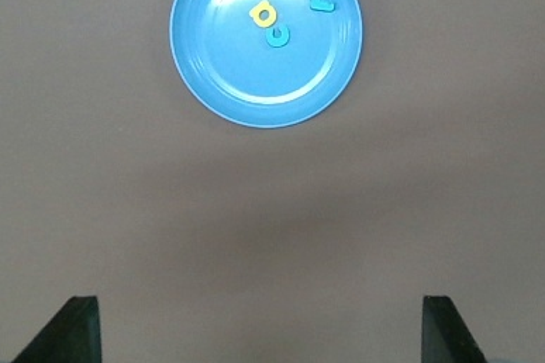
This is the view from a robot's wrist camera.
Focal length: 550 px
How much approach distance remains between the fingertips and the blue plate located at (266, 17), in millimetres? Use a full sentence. For the fingertips to be even with the blue plate located at (266, 17), the arm must advance 418 millimetres.
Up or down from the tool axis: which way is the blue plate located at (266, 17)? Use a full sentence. In the gripper's own frame, pointing straight at the blue plate located at (266, 17) requires the gripper to move up.
